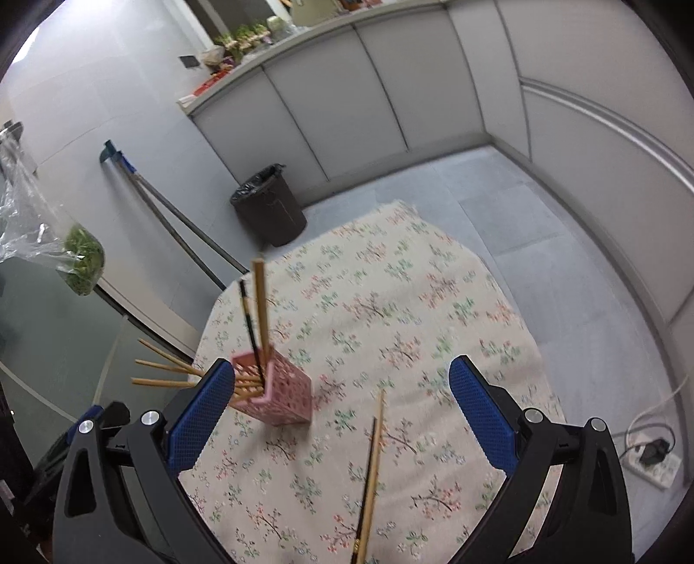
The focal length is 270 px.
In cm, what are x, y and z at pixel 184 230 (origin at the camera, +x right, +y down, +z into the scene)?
(-54.8, -19.6, 80.0)

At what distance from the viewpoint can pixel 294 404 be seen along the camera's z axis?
0.315 m

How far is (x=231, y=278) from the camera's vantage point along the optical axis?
0.992m

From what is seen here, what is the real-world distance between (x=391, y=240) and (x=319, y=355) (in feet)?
0.794

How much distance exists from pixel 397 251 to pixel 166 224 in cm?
63.8

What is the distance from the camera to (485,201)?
0.834 m

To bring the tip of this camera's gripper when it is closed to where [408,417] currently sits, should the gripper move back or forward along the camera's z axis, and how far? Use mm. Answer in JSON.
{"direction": "forward", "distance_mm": 155}

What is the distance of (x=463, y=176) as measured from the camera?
0.974m

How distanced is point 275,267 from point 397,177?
852 mm

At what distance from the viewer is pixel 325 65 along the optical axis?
80.6 cm

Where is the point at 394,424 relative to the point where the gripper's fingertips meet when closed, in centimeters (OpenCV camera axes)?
(6.2, 12.9, 15.7)

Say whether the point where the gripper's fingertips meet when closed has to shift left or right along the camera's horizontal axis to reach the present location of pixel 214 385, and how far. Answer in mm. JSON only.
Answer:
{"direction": "left", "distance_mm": 50}

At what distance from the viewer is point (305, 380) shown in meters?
0.368

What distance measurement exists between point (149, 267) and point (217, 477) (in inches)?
23.48

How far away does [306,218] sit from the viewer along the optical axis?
126.5 cm

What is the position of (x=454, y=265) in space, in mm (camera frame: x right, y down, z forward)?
(177, -33, 394)

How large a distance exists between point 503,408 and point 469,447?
22.7cm

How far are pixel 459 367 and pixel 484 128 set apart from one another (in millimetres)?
1343

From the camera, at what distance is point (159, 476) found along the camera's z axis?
0.133 feet

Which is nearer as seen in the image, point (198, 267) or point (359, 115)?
point (198, 267)

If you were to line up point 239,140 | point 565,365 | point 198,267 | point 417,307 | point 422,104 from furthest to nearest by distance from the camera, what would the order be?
point 239,140
point 422,104
point 198,267
point 565,365
point 417,307

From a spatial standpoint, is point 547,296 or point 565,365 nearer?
point 565,365

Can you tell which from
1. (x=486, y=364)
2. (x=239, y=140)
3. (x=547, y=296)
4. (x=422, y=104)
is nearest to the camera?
(x=486, y=364)

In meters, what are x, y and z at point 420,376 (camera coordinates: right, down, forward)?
(0.097, 0.111, 0.308)

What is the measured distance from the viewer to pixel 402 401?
0.991 ft

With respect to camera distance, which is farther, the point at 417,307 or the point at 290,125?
the point at 290,125

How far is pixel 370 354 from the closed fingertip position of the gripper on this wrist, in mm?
246
